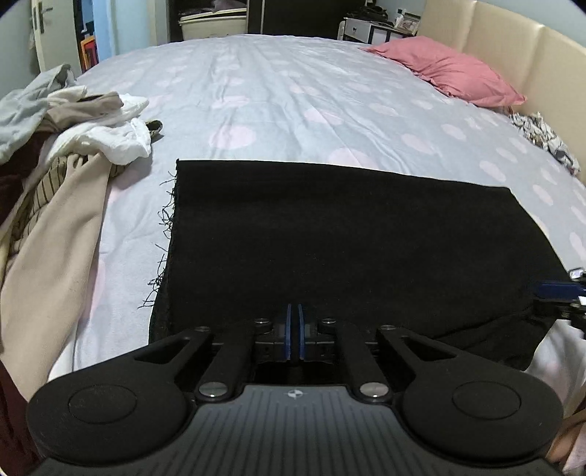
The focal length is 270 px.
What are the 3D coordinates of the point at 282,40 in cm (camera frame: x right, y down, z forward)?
(-5.8, -95.7, 102.1)

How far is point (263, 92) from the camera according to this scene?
508mm

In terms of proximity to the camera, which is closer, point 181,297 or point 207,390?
point 207,390

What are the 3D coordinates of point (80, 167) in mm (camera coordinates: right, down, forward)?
(-234, -85, 222)

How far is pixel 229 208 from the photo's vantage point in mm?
195

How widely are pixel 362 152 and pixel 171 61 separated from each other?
78.6cm

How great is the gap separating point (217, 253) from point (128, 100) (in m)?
0.372

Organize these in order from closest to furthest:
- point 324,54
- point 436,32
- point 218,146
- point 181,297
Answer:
point 181,297
point 218,146
point 324,54
point 436,32

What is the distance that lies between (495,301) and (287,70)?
28.52 inches

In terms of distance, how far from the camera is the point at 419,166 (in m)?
0.384

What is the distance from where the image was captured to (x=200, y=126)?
390 millimetres

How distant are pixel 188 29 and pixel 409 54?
1890 mm

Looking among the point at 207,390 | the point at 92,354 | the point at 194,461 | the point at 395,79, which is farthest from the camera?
the point at 395,79

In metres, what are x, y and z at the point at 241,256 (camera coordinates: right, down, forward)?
(-0.034, 0.007, 0.169)

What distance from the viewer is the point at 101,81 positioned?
0.631 meters

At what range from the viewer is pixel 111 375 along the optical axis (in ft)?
0.180

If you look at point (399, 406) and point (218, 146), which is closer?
point (399, 406)

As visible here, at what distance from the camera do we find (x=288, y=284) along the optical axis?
16.8cm

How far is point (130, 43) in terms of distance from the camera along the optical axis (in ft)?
6.921

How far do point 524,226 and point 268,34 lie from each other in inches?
92.88

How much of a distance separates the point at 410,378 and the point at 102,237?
0.960 feet

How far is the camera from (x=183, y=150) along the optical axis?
342 millimetres

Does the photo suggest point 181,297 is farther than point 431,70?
No
